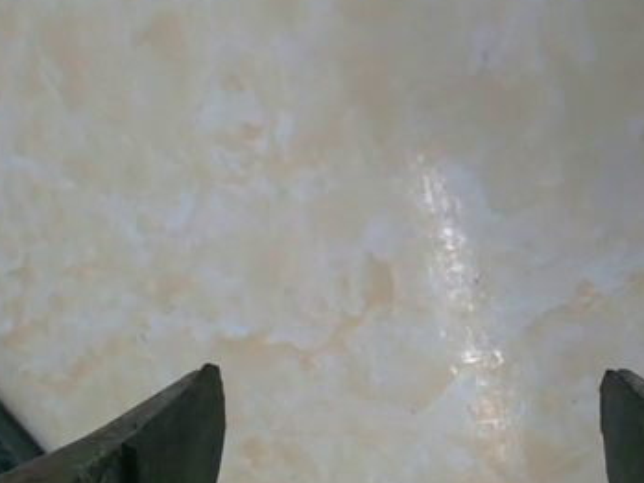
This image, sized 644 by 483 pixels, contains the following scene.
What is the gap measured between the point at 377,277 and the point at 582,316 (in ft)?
0.253

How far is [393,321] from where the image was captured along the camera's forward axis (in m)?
0.290

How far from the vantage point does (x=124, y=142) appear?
1.155 ft

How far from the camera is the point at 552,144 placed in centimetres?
23.7

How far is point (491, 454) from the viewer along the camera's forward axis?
0.915ft

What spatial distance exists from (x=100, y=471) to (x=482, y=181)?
0.595 feet

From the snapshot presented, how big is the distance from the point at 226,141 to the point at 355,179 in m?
0.060

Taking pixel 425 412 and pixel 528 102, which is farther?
pixel 425 412

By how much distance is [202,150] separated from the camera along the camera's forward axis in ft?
1.069

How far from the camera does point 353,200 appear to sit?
287mm

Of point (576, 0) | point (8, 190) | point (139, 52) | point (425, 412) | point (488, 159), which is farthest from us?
point (8, 190)

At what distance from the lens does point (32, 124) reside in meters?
0.387

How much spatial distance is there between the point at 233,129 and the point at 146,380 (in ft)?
0.457

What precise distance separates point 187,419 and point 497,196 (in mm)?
153

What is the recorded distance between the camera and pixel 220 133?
1.040ft

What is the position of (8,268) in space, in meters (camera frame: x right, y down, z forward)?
(-0.157, 0.014, 0.429)

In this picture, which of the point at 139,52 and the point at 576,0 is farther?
the point at 139,52

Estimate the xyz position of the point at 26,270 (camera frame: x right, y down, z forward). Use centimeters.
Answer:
(-14.5, 1.5, 42.1)

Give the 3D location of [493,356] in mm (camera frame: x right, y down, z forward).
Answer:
(59, 40, 268)

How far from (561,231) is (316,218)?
95 mm

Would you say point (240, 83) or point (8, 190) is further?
point (8, 190)

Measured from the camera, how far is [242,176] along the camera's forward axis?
1.038 ft

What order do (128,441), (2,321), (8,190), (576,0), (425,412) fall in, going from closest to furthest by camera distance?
1. (128,441)
2. (576,0)
3. (425,412)
4. (8,190)
5. (2,321)
